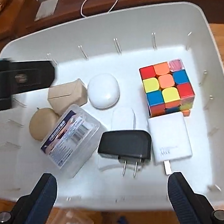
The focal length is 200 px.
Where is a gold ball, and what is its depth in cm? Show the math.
Location: (43, 128)
Opposite edges: (33, 138), (51, 108)
Size in pixels = sqrt((51 - 33)**2 + (138 - 108)**2) = 35 px
True size ~ 5.2 cm
Depth = focal length * true size / size in pixels = 200 * 5.2 / 35 = 29.7 cm
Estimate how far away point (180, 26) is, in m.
0.247
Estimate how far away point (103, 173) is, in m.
0.253
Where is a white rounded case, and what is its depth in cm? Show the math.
Location: (104, 91)
Opposite edges: (87, 95), (119, 88)
Size in pixels = sqrt((119 - 87)**2 + (95 - 88)**2) = 33 px
True size ~ 4.6 cm
Depth = focal length * true size / size in pixels = 200 * 4.6 / 33 = 27.9 cm
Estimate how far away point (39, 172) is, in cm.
27.7
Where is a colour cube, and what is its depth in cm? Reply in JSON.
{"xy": [166, 90], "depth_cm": 21.2}
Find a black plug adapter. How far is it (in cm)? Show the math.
Location: (125, 146)
Opposite edges: (97, 153), (151, 153)
Size in pixels = 151 - 97 = 54 px
True size ~ 5.9 cm
Depth = focal length * true size / size in pixels = 200 * 5.9 / 54 = 21.9 cm
